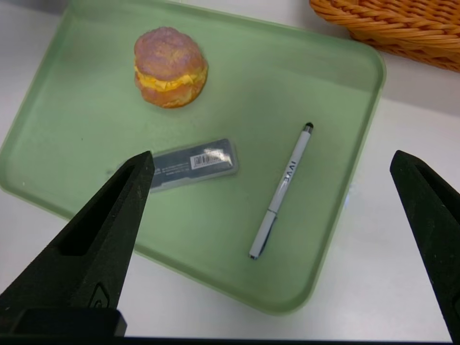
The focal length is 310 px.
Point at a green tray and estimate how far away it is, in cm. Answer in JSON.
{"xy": [293, 77], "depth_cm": 31.8}
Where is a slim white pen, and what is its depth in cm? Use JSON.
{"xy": [262, 236], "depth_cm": 28.9}
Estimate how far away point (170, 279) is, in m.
0.306
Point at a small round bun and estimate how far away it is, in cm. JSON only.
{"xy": [170, 61], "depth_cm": 28.9}
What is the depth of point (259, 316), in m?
0.283
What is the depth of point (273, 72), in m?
0.323
